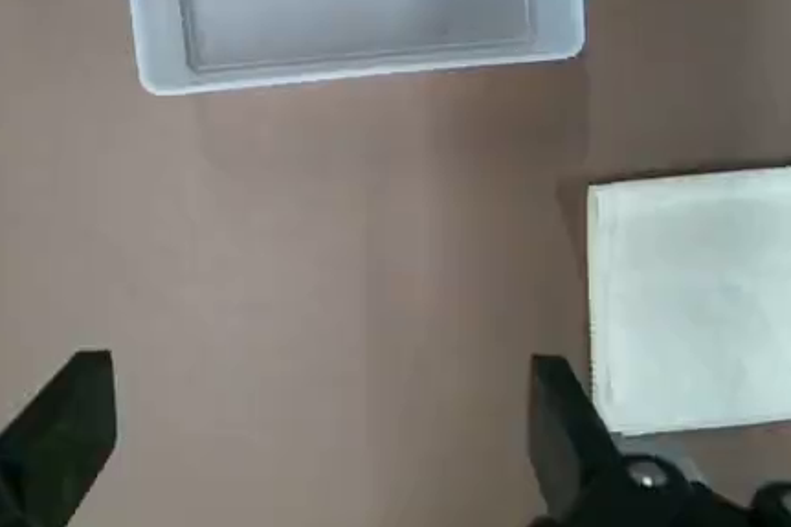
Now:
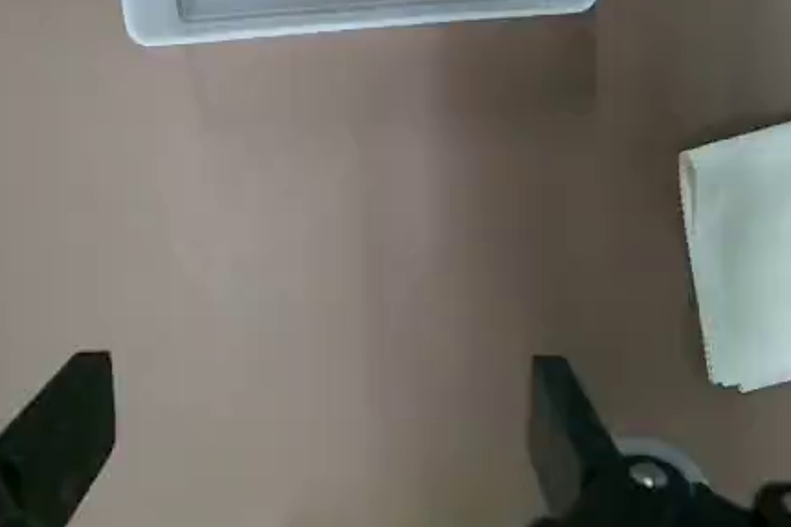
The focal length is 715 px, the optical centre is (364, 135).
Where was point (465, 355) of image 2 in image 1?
[467, 393]
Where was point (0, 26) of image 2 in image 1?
[19, 78]
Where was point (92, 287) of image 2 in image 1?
[102, 329]
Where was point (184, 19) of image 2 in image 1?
[194, 69]
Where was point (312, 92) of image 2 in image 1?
[316, 137]
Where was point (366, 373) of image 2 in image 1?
[369, 413]
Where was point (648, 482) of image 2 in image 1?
on the gripper
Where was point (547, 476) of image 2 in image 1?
on the gripper
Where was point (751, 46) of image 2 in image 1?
[734, 89]
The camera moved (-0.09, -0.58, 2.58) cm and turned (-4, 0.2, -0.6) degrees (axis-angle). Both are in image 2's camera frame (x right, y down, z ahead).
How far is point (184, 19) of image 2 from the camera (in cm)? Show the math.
Same point in image 1: (194, 69)
Lens distortion: small
Without the rotation = (194, 69) rotated by (4, -0.2, 0.6) degrees = (191, 16)
Parallax in x = 191 - 184 = 7 px, too small to triangulate
Depth ~ 58.3 cm
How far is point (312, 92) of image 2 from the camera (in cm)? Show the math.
Same point in image 1: (316, 137)
Lens distortion: small
Without the rotation = (316, 137) rotated by (4, -0.2, 0.6) degrees = (314, 86)
Parallax in y = 86 - 92 = -6 px, too small to triangulate
Depth ~ 59.4 cm
